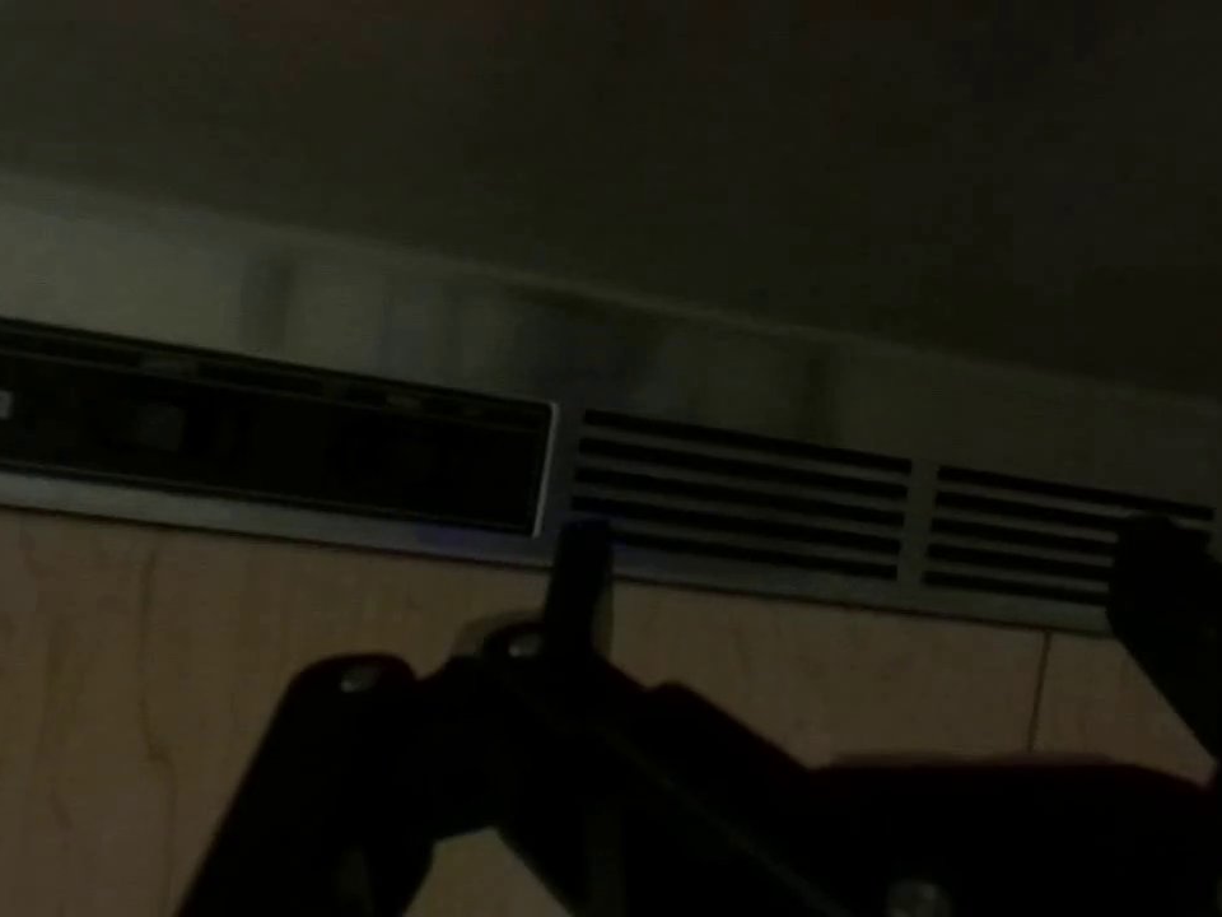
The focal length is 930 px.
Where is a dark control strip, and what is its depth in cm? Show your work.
Position in the image: (256, 434)
Opposite edges: (193, 493), (215, 352)
Size in pixels = √((215 - 193)² + (493 - 352)²) = 143 px
Real size ≈ 2.9 cm
Depth = focal length × real size / size in pixels = 930 × 2.9 / 143 = 18.9 cm
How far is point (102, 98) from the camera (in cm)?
15.6
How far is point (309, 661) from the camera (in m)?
0.20
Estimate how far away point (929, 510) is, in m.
0.23
